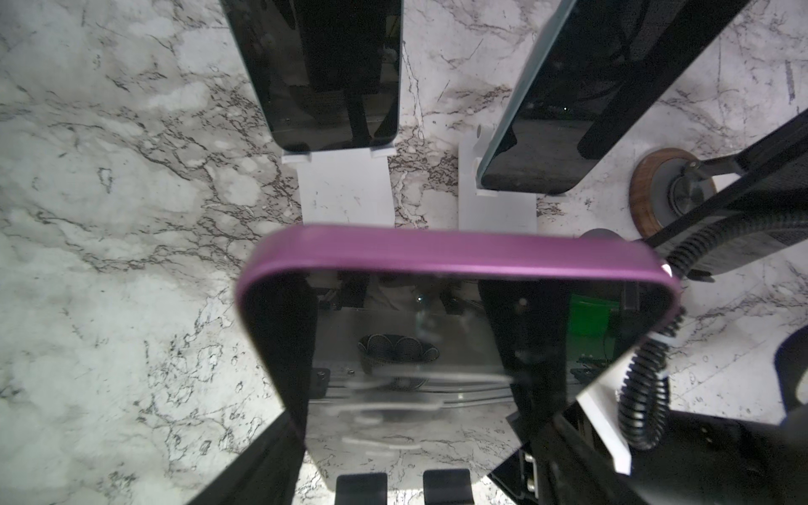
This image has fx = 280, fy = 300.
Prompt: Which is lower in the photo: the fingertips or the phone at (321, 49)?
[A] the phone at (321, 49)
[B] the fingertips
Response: B

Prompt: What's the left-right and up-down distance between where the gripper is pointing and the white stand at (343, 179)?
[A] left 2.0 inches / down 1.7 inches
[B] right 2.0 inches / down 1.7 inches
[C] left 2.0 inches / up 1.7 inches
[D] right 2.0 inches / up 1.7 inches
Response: C

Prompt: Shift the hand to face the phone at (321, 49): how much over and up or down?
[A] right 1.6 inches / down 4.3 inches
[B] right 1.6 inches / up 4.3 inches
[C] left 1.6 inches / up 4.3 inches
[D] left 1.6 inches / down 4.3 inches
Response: C

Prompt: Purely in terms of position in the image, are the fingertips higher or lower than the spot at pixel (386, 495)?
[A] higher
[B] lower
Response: A

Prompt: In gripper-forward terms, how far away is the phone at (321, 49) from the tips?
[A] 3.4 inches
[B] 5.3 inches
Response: A

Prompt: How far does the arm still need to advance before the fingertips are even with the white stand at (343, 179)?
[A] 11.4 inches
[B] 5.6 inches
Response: B

